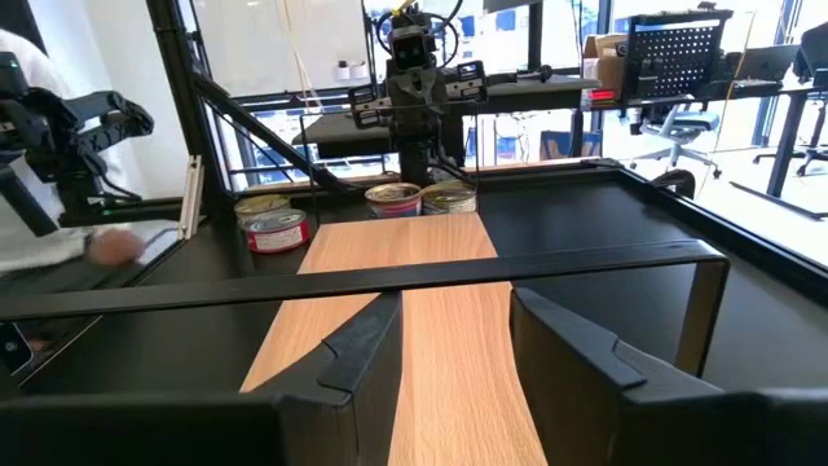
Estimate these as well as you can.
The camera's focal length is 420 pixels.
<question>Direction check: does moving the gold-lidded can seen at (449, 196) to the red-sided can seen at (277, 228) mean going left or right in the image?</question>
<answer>Left.</answer>
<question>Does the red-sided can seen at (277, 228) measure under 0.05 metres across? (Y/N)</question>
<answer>N.</answer>
